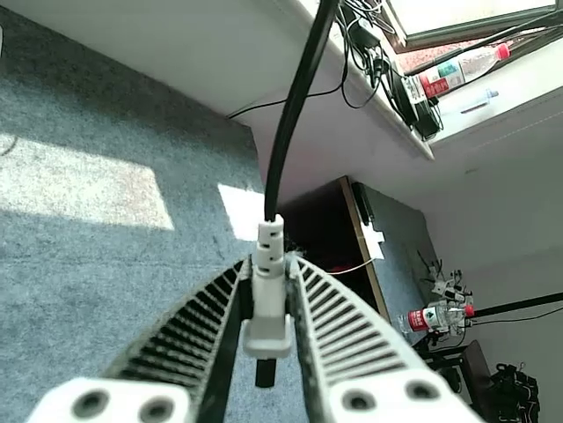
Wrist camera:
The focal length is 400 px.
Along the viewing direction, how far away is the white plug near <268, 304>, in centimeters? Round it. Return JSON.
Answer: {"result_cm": 12}
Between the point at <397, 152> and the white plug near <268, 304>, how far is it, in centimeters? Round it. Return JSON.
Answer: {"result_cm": 114}
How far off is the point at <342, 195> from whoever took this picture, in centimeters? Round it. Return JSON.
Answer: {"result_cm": 139}
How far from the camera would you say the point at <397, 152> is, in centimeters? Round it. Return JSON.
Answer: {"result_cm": 119}
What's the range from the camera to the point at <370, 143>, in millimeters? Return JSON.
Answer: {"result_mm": 1079}
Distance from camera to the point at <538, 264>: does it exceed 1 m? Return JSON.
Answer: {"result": true}
